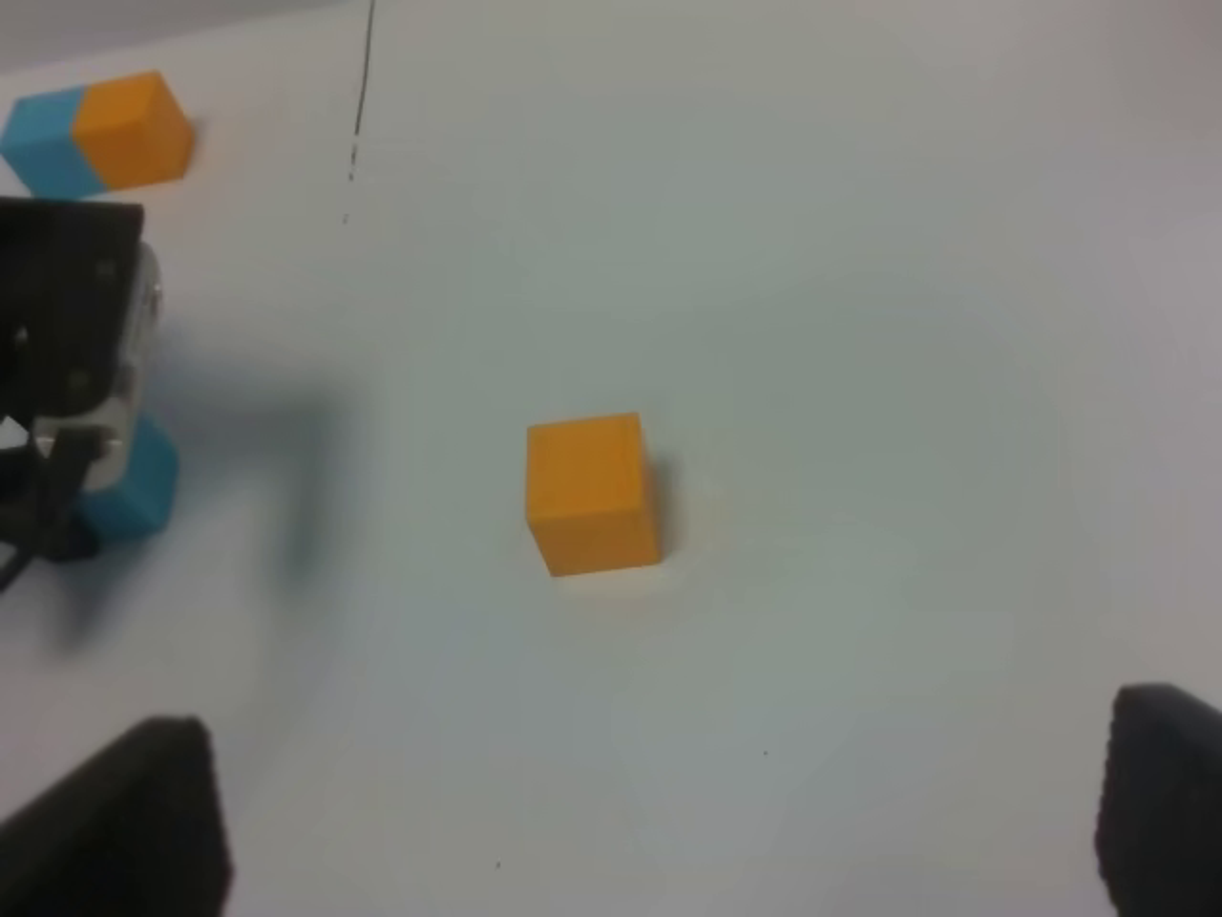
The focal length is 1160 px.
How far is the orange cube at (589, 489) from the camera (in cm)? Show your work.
Physical size ≈ 4.6 cm
Opposite edges: (580, 418), (600, 570)
Apparent size = √((600 - 580)² + (570 - 418)²) = 153 px
Depth = focal length · physical size / apparent size = 1160 · 4.6 / 153 = 34.9 cm
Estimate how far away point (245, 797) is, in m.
0.326
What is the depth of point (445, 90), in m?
0.531
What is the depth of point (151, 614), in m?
0.366
